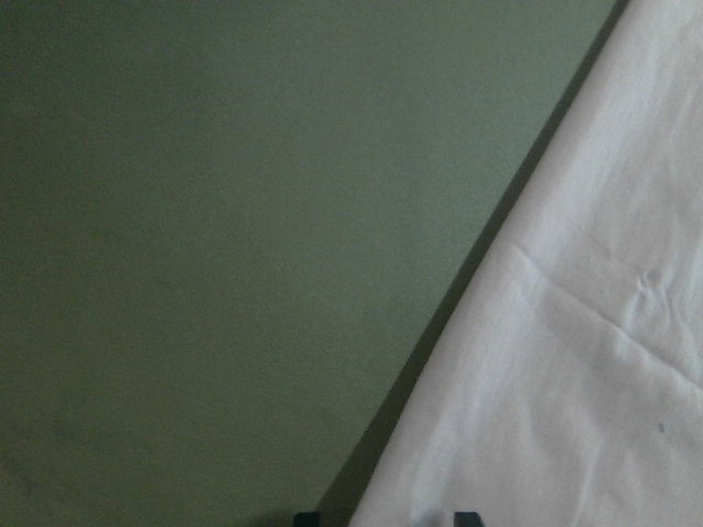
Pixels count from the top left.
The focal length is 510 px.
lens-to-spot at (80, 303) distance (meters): 0.163
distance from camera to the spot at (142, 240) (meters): 0.169
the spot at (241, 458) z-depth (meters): 0.169
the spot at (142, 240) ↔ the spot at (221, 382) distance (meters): 0.054
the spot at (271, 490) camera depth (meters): 0.170
